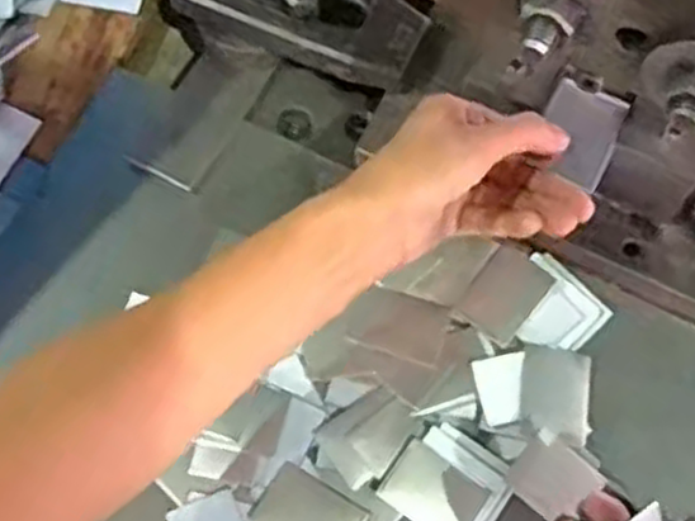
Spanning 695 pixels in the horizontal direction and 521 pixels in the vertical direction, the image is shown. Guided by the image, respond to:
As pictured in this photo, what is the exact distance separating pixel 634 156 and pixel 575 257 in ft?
0.219

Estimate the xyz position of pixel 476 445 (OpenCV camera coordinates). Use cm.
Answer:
(6.4, 9.3, 45.8)

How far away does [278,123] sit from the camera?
539 mm

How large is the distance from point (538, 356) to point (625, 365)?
0.048m

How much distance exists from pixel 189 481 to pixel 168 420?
0.115m

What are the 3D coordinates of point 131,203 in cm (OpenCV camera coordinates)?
(-12.0, -3.0, 52.4)

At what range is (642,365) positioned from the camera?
48.2cm

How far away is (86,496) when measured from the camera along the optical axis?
331 mm

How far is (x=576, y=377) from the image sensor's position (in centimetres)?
47.5

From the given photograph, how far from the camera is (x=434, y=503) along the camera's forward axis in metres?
0.448

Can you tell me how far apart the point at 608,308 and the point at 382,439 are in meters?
0.139

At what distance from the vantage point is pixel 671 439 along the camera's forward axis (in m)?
0.476

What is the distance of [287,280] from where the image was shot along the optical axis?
36.8 cm

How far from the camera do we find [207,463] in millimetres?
454

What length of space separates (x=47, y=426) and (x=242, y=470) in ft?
0.491

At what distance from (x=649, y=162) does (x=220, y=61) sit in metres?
0.245

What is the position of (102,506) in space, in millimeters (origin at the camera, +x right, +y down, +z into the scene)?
(-91, 92, 339)

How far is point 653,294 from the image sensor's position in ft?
1.601
